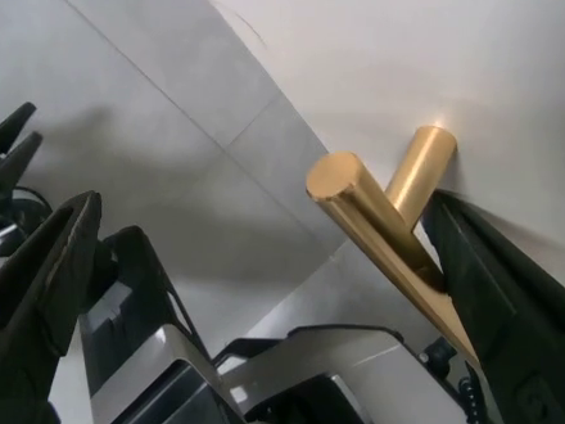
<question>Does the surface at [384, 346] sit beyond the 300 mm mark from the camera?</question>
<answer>yes</answer>
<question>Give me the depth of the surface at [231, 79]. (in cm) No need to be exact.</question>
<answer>The surface at [231, 79] has a depth from the camera of 62 cm.</answer>
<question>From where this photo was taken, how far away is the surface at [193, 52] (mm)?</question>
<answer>Seen from the camera, the surface at [193, 52] lies at a depth of 573 mm.</answer>
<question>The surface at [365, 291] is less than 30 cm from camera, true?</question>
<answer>no</answer>
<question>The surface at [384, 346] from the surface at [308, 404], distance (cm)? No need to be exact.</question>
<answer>Measured in 3D, the distance from the surface at [384, 346] to the surface at [308, 404] is 13 cm.</answer>
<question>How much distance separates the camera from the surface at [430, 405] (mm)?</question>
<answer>The surface at [430, 405] sits 491 mm from the camera.</answer>
